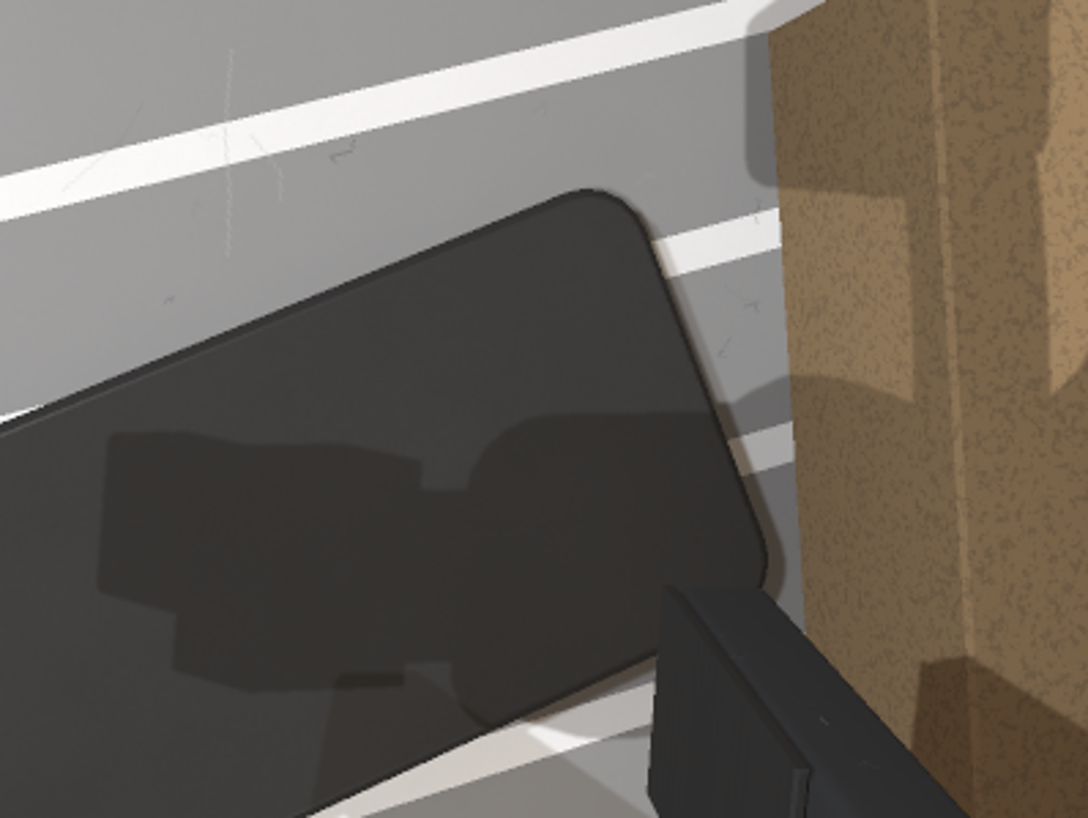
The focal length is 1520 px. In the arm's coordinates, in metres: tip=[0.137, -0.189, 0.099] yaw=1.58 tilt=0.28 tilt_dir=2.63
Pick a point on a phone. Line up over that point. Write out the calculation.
Phone: pixel (263, 575)
Going straight down, the gripper lands at: (196, 598)
Gap right in the picture ≈ 0.010 m
Gap up in the picture ≈ 0.003 m
Picture right, in the arm's axes = (cos(yaw), sin(yaw)) = (cos(1.58), sin(1.58)) = (-0.009, 1.000)
Picture up, in the arm's axes = (-sin(yaw), cos(yaw)) = (-1.000, -0.009)
Move = gap right × picture right + gap up × picture up = 0.010 × (-0.009, 1.000) + 0.003 × (-1.000, -0.009) = (-0.003, 0.010) m
New position = tip + move = (0.137, -0.189) + (-0.003, 0.010) = (0.134, -0.179) m
Length of the move = √((-0.003)² + 0.010²) = 0.010 m
Lined up before moving (within 0.02 m)? 0.010 < 0.02, so yes
